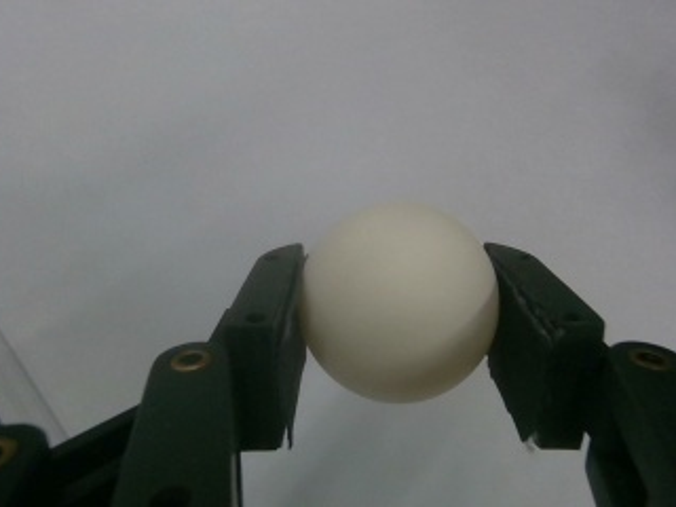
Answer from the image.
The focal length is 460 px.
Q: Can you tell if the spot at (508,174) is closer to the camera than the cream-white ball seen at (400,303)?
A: Nope
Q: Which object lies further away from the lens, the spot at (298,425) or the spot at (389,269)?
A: Of the pair the spot at (298,425) and the spot at (389,269), the one farther out is the spot at (298,425).
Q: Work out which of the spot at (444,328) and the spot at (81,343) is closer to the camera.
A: Depth-wise, of the spot at (444,328) and the spot at (81,343), the nearer is the spot at (444,328).
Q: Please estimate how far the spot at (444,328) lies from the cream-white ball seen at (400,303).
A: distance from the spot at (444,328) to the cream-white ball seen at (400,303) is roughly 0.3 inches
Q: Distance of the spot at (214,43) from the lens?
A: The z-distance from the camera to the spot at (214,43) is 10.3 inches.
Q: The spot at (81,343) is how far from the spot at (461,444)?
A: Going straight from the spot at (461,444) to the spot at (81,343) covers 5.9 inches.
